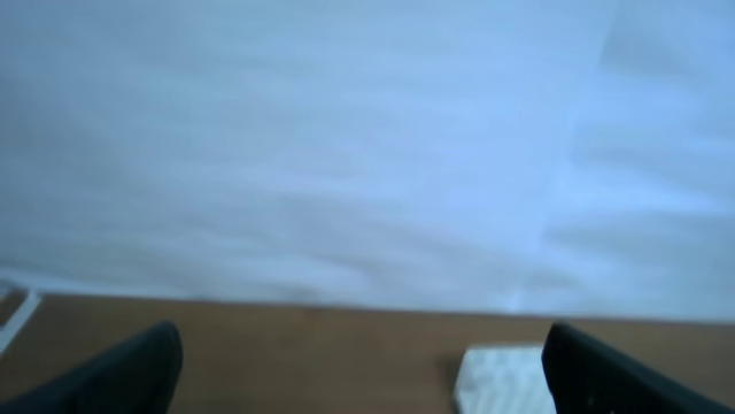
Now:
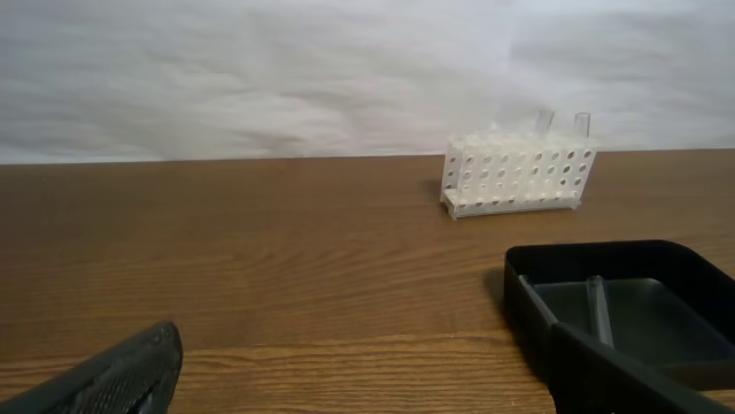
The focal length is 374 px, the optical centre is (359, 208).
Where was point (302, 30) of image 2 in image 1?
[330, 208]
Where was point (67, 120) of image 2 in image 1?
[107, 262]
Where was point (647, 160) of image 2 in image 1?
[677, 336]
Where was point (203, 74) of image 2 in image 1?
[234, 236]
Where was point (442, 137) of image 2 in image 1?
[463, 297]
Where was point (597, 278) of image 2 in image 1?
out of view
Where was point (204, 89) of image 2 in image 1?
[234, 247]
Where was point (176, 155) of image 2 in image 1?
[203, 295]
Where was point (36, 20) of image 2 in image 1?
[88, 189]
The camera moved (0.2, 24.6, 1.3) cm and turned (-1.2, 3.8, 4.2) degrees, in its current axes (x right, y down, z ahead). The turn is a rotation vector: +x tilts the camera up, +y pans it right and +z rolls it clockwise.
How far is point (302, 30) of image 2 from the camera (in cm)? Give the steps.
In image 1: (330, 208)
Lens distortion: small
Without the rotation = (330, 208) rotated by (1.2, -3.8, -4.2) degrees = (305, 203)
Parallax in y = 203 - 30 = 173 px
Pixels from centre = 203 - 208 = -5 px
Depth = (focal length · move down - pixels from centre · move ahead) / parallax = (374 · 24.6 - (-5) · 1.3) / 173 = (9200.4 - (-6.5)) / 173 = 9206.9 / 173 = 53.2 cm
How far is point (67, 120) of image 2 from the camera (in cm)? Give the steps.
In image 1: (107, 262)
Lens distortion: small
Without the rotation = (107, 262) rotated by (1.2, -3.8, -4.2) degrees = (75, 277)
Parallax in y = 277 - 120 = 157 px
Pixels from centre = 277 - 208 = 69 px
Depth = (focal length · move down - pixels from centre · move ahead) / parallax = (374 · 24.6 - 69 · 1.3) / 157 = (9200.4 - 89.7) / 157 = 9110.7 / 157 = 58.0 cm
